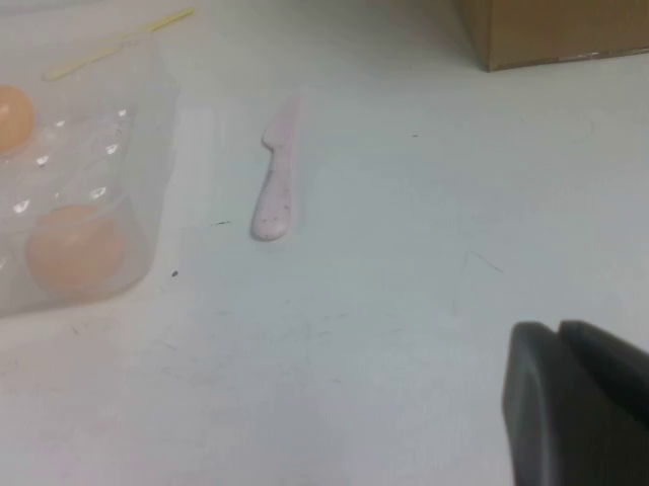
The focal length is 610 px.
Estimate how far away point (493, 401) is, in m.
0.250
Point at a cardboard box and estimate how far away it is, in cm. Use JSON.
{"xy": [514, 32], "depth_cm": 42.8}
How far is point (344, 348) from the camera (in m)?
0.282
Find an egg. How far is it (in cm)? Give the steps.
Pixel: (75, 248)
Endpoints: (75, 206), (75, 291)
Size in the image = 291 - 206 = 85 px
Actual size ≈ 4.5 cm
Depth = focal length * actual size / size in the image = 610 * 4.5 / 85 = 32.3 cm
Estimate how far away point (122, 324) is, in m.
0.317
